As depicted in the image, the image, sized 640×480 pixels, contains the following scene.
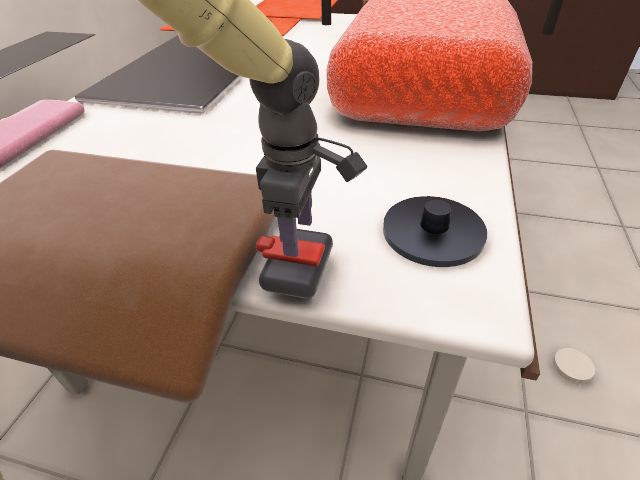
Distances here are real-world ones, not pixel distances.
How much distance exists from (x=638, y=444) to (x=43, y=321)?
58.63 inches

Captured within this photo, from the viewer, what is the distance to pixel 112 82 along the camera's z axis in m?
1.281

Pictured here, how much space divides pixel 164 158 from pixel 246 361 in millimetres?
750

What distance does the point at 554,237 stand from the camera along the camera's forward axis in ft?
5.975

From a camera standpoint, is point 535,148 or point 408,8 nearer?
point 408,8

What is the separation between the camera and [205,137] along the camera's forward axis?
3.420ft

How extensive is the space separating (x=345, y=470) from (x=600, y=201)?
5.739 feet

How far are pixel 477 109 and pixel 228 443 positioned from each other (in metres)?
1.110

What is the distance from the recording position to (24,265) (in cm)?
65.9

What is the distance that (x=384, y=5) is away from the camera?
1140 mm

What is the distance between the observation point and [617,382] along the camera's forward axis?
130.9cm

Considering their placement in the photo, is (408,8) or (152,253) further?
(408,8)

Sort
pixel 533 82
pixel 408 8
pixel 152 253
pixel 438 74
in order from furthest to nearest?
pixel 533 82 → pixel 408 8 → pixel 438 74 → pixel 152 253

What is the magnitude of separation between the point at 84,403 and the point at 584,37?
130.39 inches

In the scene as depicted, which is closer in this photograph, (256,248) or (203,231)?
(256,248)

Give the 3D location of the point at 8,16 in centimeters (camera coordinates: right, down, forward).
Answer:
(-129.9, -93.2, 173.2)

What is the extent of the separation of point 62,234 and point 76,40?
129.3 centimetres

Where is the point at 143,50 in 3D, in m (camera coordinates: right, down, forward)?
(-1.086, -1.165, 2.554)

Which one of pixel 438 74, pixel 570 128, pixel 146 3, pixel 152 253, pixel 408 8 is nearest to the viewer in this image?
pixel 146 3

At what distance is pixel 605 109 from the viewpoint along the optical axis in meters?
2.736

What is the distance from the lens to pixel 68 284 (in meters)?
0.633

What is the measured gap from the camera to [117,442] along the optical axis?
1.215 meters

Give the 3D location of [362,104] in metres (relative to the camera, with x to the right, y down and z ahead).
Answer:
(0.101, -0.322, 0.987)
